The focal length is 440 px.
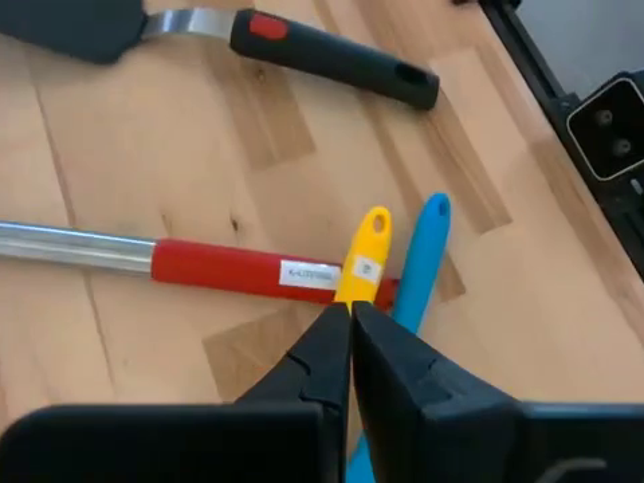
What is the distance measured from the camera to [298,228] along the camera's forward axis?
0.743 ft

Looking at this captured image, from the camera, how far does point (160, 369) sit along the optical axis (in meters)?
0.198

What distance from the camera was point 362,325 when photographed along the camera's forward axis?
89 millimetres

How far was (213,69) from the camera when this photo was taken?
249 millimetres

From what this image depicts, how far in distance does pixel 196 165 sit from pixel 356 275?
0.106 metres

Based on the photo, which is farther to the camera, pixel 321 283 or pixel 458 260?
pixel 458 260

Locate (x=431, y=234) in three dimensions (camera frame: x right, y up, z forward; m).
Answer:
(0.052, 0.004, 0.211)

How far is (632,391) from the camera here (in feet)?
0.735

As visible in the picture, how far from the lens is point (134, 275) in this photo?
208 millimetres

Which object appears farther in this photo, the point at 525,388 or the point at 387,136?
the point at 387,136

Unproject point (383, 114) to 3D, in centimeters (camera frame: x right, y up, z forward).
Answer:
(3.5, 7.3, 25.3)

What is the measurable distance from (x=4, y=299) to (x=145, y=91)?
12.9cm

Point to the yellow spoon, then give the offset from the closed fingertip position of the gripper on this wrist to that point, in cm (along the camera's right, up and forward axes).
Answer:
[364, 259], offset (1.1, 1.2, 8.4)

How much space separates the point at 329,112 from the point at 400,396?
8.18 inches

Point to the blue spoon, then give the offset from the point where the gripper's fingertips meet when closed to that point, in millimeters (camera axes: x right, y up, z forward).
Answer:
(416, 262), offset (37, 10, 98)

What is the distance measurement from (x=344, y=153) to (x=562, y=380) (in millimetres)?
164

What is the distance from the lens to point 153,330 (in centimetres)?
20.3

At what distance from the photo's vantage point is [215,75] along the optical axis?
248 mm
